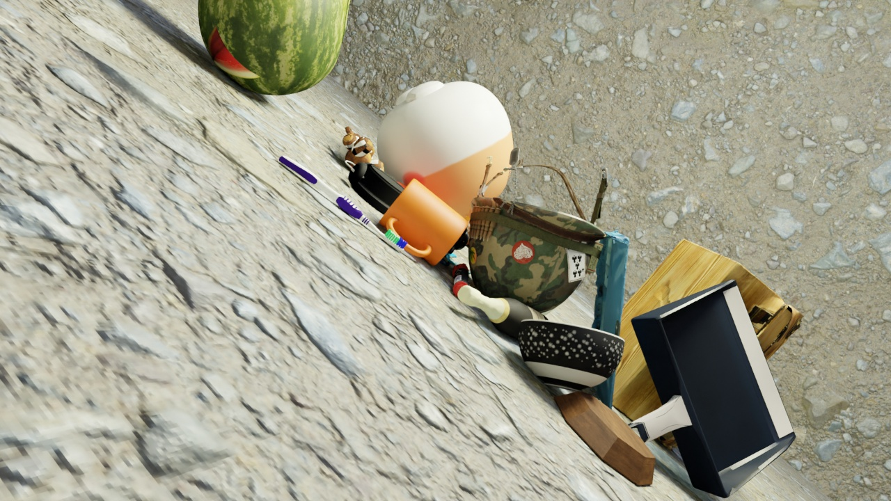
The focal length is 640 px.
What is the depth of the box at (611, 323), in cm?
89.2
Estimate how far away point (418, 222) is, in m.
0.815
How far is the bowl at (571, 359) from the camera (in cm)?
73.7
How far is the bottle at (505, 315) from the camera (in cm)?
80.4
